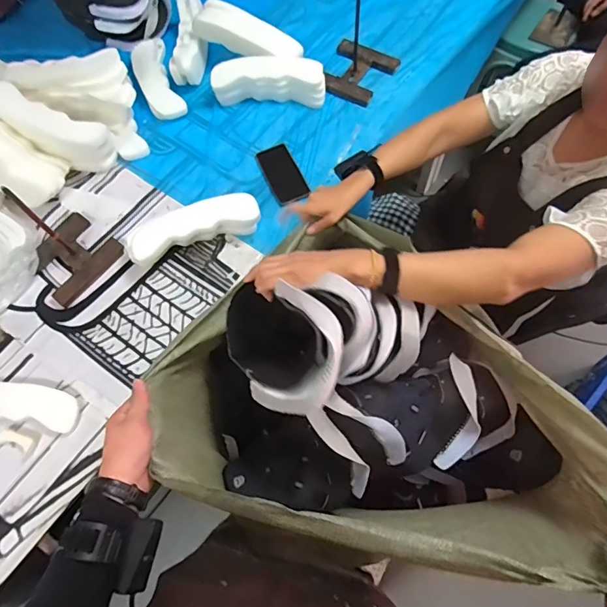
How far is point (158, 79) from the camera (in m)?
1.121
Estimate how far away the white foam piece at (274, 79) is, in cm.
108.9
